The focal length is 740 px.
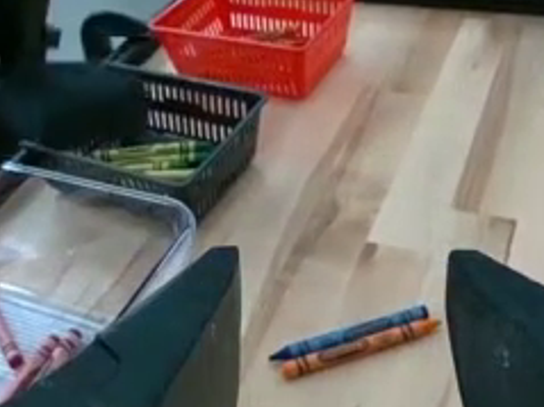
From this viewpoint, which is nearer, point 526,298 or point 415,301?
point 526,298

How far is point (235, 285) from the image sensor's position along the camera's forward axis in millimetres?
97

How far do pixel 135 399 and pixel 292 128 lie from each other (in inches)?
20.47

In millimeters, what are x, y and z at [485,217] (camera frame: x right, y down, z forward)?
(139, 8, 478)

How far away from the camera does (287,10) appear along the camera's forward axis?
0.666 m

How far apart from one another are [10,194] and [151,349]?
1.710 ft

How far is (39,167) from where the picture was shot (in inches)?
21.12

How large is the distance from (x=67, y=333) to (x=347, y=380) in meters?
0.171

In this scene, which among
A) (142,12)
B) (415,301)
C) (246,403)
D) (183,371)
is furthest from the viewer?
(142,12)

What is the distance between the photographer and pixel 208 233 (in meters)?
0.500

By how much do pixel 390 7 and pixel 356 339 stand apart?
0.405 meters

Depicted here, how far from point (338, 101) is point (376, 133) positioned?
2.20 inches

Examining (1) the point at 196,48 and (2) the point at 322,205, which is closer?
(2) the point at 322,205

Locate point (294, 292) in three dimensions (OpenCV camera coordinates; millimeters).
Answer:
(14, 53, 451)

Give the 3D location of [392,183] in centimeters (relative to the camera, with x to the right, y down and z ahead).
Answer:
(8.4, -1.5, 51.5)

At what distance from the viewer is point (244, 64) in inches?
23.82

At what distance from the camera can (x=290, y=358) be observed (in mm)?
409

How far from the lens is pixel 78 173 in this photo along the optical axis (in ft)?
1.686

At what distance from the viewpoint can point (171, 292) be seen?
90 mm

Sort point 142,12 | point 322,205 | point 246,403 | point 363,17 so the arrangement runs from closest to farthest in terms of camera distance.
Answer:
point 246,403 → point 322,205 → point 363,17 → point 142,12

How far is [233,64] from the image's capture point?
0.610m

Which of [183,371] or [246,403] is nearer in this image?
[183,371]

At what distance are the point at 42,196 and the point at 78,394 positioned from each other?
20.26 inches
